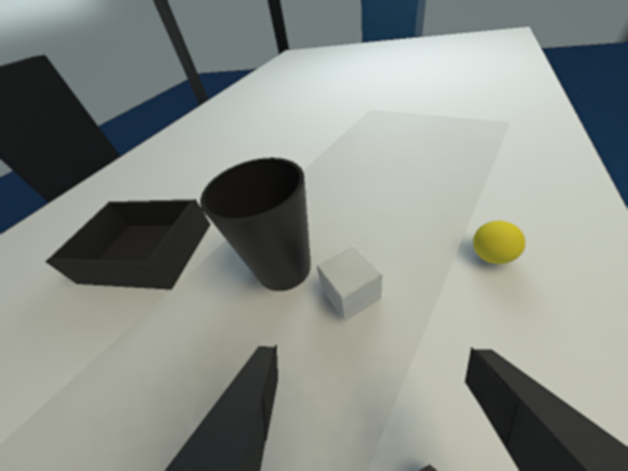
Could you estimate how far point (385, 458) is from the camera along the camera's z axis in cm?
14.4

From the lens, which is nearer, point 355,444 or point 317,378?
point 355,444

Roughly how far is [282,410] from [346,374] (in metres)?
0.046

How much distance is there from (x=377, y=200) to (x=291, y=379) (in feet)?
0.644

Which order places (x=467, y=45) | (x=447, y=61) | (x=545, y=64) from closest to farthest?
(x=545, y=64) < (x=447, y=61) < (x=467, y=45)

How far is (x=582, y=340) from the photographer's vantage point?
0.168 m

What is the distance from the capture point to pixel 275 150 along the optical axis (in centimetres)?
41.4

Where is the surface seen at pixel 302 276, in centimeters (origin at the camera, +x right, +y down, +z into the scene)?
(-1.0, 3.5, 22.6)

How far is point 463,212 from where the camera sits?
0.853 ft

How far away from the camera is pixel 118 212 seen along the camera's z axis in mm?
313

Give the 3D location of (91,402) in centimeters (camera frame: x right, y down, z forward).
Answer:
(-15.8, 11.9, 18.8)

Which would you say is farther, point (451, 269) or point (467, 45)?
point (467, 45)

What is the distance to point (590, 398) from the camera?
14.8 cm

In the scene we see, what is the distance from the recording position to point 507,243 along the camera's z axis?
19.3 cm

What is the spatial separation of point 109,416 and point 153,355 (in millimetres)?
42

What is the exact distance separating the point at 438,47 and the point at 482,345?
0.755 metres

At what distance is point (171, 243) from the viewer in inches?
9.75
